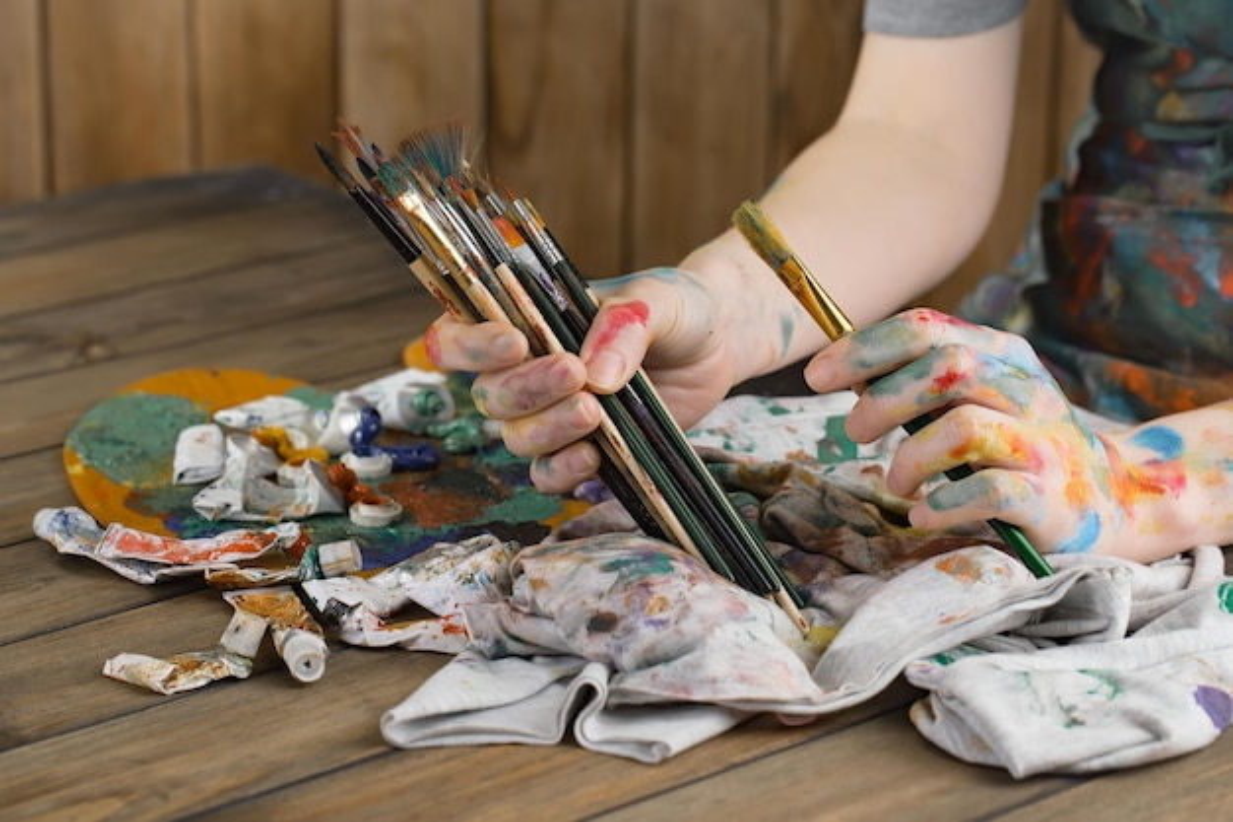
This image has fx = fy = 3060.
How long is the squeezed paint tube located at (158, 547) in reality, in cm?
=> around 14 centimetres
What is the length of the thin brush located at (560, 324) at its widest or tallest, whichever is longer, in cm?
=> around 33 centimetres
Estimate the distance from the camera to the squeezed paint tube located at (158, 547). Use cm.
=> around 161 centimetres
